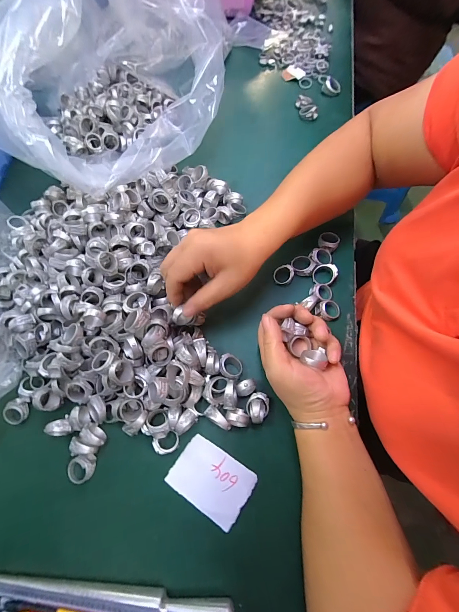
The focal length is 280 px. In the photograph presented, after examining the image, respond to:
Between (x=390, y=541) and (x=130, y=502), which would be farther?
(x=130, y=502)

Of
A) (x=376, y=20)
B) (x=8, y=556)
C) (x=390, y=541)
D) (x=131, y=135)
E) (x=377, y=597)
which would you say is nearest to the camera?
(x=377, y=597)

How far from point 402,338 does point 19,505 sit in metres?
0.398

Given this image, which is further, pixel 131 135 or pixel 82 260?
pixel 131 135

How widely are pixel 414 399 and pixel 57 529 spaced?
34.0cm

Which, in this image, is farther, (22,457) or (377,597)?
(22,457)

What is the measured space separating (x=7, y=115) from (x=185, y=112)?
24.6cm

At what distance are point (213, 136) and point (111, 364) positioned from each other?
0.413 m

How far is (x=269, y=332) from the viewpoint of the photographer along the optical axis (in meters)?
0.264

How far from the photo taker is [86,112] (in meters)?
0.458

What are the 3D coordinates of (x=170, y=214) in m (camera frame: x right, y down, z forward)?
(-0.077, -0.120, 0.369)

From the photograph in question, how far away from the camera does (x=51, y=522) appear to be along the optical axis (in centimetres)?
26.3

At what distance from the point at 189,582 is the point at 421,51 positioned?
108.3 cm

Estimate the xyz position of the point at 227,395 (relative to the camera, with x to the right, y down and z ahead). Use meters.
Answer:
(-0.002, 0.093, 0.290)

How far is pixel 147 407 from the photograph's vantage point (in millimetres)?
288

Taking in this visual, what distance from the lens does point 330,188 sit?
12.18 inches

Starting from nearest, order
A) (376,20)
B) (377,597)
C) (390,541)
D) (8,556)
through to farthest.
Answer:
(377,597), (390,541), (8,556), (376,20)

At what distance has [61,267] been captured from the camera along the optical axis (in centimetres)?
33.0

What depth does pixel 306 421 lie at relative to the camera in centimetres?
25.4

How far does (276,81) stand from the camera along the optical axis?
1.671 ft

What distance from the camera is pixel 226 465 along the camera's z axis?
28.3cm

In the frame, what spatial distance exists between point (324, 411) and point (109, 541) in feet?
0.771

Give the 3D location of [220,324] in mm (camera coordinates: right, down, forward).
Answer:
(-11, 23, 343)
